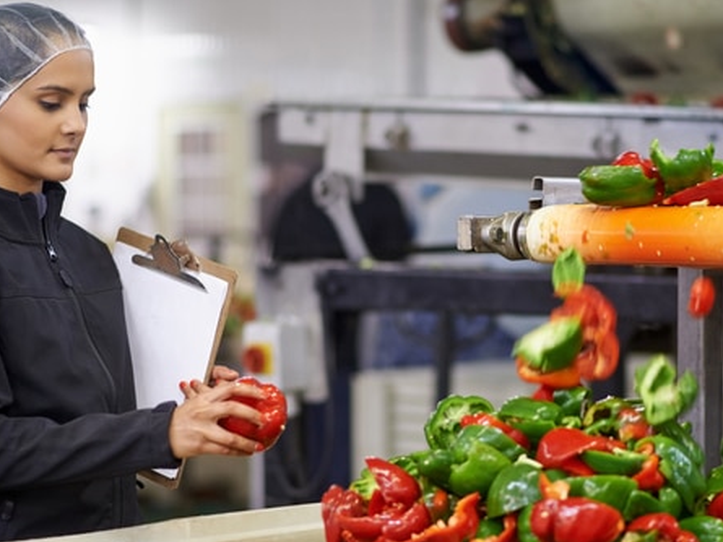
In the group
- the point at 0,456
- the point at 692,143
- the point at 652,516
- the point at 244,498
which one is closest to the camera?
the point at 652,516

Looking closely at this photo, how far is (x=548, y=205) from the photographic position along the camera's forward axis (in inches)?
99.4

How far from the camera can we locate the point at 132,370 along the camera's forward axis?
2676 millimetres

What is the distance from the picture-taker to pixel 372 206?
5.15 meters

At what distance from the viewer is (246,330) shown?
478cm

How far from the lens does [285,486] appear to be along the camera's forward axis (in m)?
4.75

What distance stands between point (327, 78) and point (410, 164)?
19.9ft

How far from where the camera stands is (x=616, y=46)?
5.22 meters

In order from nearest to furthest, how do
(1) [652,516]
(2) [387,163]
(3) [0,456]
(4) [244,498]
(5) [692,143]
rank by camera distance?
(1) [652,516]
(3) [0,456]
(5) [692,143]
(2) [387,163]
(4) [244,498]

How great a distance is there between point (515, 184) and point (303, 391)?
0.89 meters

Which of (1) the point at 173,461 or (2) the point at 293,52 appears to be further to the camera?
(2) the point at 293,52

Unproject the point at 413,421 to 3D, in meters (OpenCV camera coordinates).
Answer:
(0.19, 0.56, 6.11)

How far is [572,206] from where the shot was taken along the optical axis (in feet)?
7.56

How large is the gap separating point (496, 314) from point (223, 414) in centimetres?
225

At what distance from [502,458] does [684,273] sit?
0.52 m

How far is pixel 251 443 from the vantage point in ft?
7.60

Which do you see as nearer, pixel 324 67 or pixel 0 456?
pixel 0 456

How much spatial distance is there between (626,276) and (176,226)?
8498mm

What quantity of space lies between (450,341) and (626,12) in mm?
1170

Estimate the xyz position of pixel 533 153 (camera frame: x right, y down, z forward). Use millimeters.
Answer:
(489, -335, 4632)

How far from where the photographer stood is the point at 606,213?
2.19 m

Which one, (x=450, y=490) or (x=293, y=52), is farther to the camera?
(x=293, y=52)

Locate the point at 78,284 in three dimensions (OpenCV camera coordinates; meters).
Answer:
(-0.44, 0.02, 2.59)
